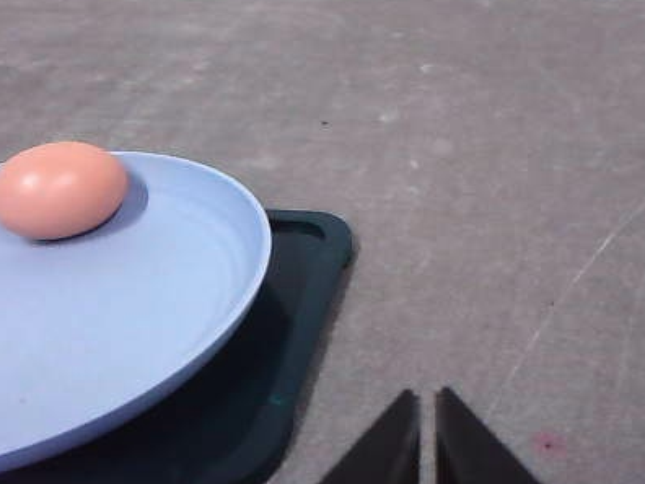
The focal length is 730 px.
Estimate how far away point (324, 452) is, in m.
0.26
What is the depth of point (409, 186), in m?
0.40
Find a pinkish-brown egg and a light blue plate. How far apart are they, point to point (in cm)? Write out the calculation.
Pinkish-brown egg: at (57, 191), depth ≈ 32.6 cm
Light blue plate: at (38, 352), depth ≈ 28.8 cm
Offset in the image plane ≈ 6.6 cm
Depth offset = 32.6 - 28.8 = 3.8 cm
Straight-line distance = sqrt(offset in the image plane^2 + depth offset^2) = sqrt(6.6^2 + 3.8^2) = 7.6 cm
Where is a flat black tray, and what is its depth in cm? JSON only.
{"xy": [256, 383], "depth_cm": 27.5}
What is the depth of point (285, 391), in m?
0.27
